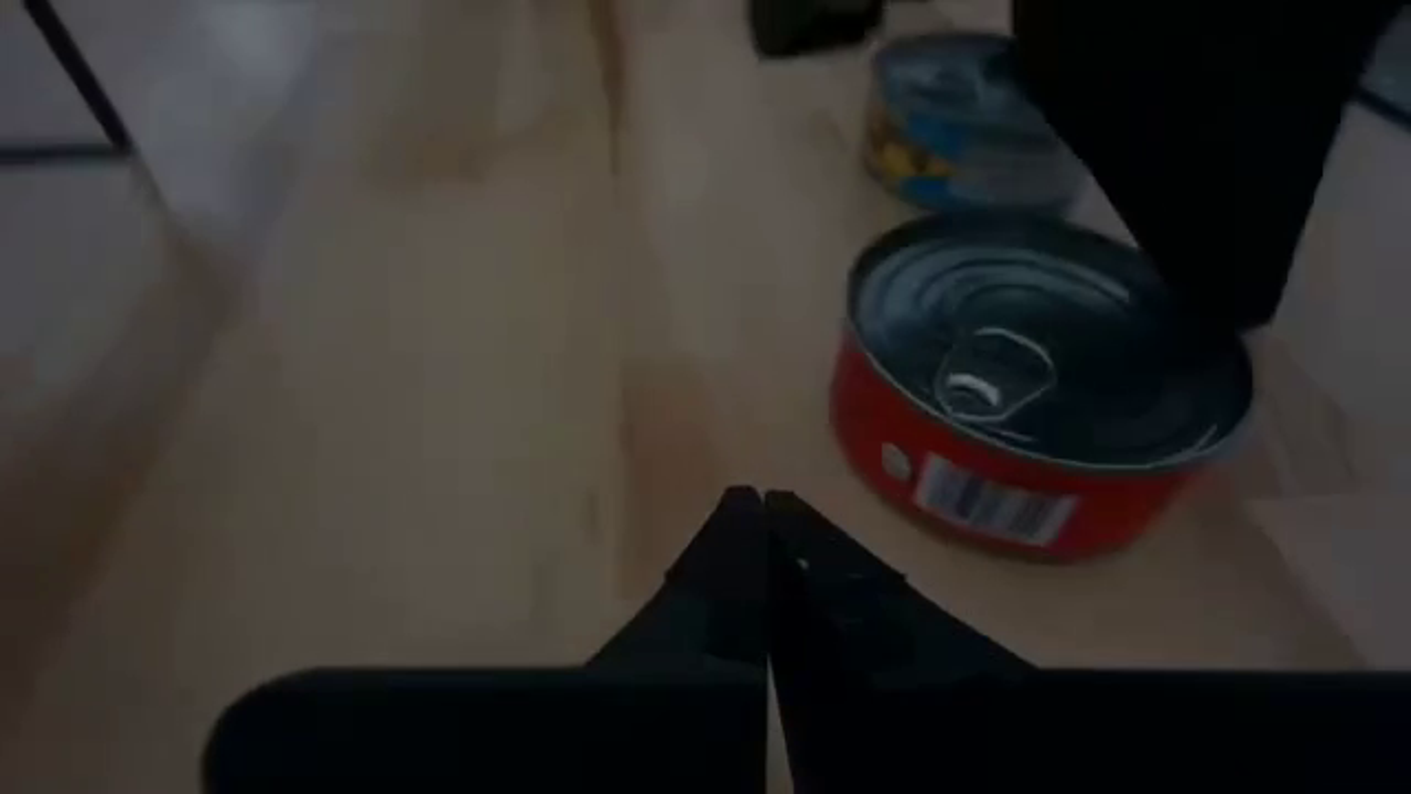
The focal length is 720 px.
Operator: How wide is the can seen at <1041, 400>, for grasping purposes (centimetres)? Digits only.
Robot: 7.2
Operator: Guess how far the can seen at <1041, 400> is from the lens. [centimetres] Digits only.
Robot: 13.7
